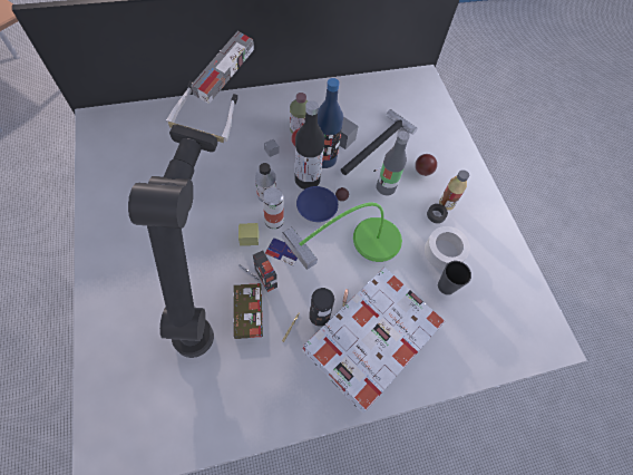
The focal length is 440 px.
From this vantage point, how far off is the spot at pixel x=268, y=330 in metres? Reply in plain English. I'd say 1.088 m.
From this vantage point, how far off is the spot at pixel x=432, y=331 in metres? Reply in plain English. I'd say 1.051 m.
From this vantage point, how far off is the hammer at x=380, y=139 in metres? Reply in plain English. I'd say 1.360 m.
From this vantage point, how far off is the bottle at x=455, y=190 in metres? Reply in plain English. I'd say 1.193 m.
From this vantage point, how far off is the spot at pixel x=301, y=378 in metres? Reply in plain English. I'd say 1.039 m.
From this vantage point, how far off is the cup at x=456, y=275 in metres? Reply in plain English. I'd say 1.147 m.
